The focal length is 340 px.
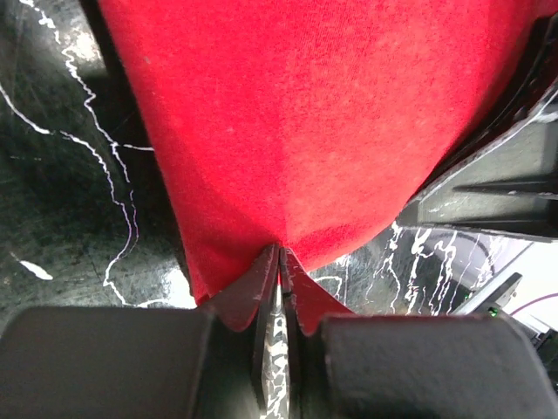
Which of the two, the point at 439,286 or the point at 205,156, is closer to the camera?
the point at 205,156

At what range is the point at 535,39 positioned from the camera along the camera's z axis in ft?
0.528

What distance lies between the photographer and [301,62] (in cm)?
11.1

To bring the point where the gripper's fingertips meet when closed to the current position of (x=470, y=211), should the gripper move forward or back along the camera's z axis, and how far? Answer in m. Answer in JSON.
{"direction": "forward", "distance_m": 0.034}

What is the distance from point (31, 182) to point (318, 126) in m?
0.091

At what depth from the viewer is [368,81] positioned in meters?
0.130

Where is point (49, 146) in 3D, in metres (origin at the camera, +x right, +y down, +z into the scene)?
(-0.060, -0.017, 0.087)

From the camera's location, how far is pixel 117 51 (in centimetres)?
8.6

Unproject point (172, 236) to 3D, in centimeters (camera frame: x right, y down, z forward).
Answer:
(-3.9, 0.9, 12.2)

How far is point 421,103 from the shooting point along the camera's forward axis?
0.151 metres

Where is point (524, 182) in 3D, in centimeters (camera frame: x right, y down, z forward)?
(12.3, -1.6, 17.0)

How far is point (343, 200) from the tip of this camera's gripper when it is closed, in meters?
0.039

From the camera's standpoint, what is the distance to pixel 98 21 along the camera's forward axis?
0.082m

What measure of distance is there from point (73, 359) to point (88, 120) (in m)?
0.077

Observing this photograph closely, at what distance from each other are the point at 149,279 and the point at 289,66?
0.294 ft

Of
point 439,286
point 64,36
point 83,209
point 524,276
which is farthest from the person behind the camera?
point 524,276

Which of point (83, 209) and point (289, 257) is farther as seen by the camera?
point (289, 257)

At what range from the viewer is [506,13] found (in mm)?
150

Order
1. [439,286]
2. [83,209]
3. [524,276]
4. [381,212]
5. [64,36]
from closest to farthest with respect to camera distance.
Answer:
[64,36]
[83,209]
[381,212]
[439,286]
[524,276]

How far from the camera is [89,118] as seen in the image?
9.0 centimetres

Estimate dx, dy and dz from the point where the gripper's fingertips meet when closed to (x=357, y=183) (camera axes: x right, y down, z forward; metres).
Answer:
(0.036, -0.032, 0.003)

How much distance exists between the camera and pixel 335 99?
125 mm

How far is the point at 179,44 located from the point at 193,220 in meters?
0.056

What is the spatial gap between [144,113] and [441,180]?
0.492ft

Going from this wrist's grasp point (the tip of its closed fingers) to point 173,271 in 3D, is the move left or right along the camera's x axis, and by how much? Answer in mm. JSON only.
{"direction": "left", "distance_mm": 39}

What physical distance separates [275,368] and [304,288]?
13.8 centimetres

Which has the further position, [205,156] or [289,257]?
[289,257]
